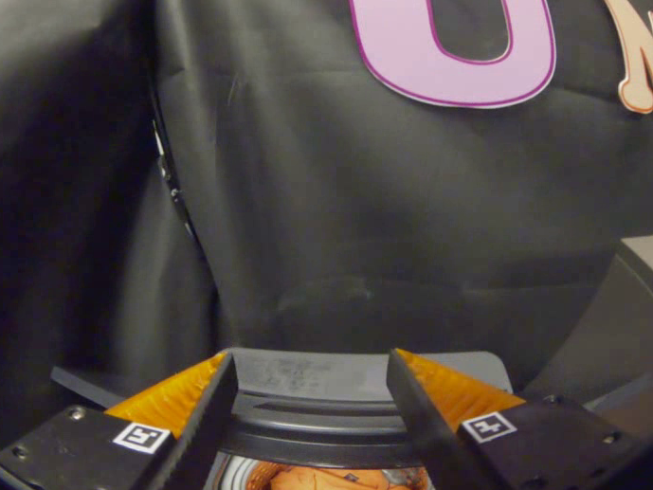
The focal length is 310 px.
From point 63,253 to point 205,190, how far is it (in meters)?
0.168

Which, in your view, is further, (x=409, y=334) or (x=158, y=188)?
(x=409, y=334)

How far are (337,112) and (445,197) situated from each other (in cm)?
14.1

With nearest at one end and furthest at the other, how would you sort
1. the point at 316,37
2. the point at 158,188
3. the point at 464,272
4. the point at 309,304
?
the point at 316,37, the point at 158,188, the point at 464,272, the point at 309,304

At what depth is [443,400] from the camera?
94mm

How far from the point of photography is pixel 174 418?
8.1cm

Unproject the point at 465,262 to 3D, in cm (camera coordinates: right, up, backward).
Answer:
(15.7, -2.3, -32.7)

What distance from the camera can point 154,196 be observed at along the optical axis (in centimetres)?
29.4

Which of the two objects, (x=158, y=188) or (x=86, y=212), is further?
(x=158, y=188)

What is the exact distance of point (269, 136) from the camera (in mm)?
277

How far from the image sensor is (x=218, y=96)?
0.823ft

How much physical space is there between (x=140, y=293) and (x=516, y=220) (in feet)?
1.374

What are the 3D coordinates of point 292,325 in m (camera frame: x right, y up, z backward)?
(-0.044, -0.122, -0.394)

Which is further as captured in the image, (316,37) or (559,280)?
(559,280)

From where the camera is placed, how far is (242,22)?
207 mm

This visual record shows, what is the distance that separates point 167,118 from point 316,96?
0.146 metres

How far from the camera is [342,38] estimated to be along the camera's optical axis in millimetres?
214

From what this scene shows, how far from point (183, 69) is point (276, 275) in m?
0.277

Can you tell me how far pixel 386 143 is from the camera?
27.0 centimetres

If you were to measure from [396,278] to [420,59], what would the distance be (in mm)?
263

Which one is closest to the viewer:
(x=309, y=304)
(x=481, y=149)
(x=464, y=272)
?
(x=481, y=149)

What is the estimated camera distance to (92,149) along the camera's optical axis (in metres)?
0.218

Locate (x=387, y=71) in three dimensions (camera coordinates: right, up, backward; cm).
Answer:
(5.5, 17.2, -22.7)
